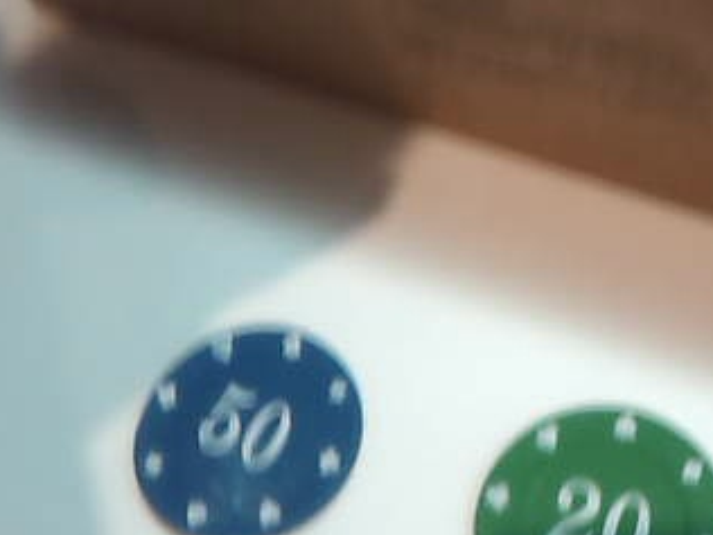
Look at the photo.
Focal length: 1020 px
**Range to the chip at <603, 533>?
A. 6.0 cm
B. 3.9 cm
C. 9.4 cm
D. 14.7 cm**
D.

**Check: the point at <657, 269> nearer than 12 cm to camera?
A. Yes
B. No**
B.

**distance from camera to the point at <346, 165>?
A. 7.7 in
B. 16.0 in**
A.

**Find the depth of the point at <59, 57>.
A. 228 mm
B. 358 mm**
A.

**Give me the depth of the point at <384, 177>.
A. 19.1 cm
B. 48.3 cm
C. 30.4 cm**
A.

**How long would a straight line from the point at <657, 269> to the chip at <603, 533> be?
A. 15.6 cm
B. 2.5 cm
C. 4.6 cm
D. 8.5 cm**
C.

